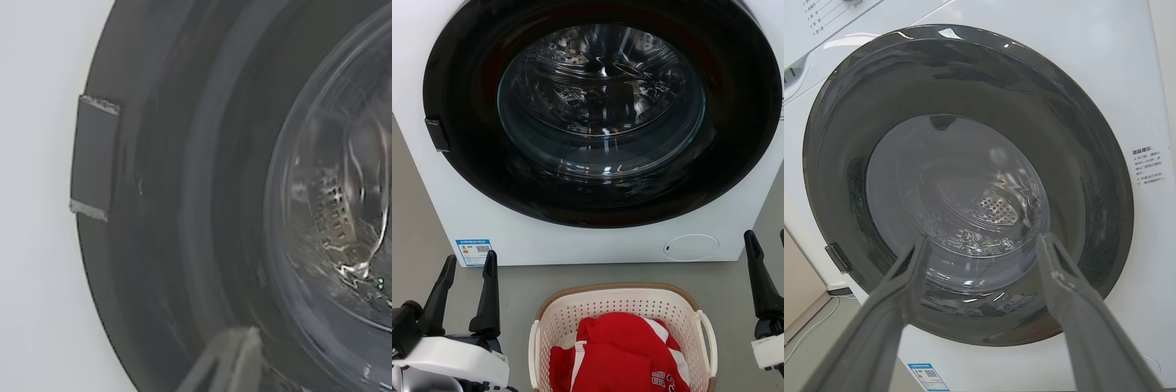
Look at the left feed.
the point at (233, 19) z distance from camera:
13 inches.
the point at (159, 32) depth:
13 inches.
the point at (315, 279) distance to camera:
16 inches.
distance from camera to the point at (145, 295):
15 inches.
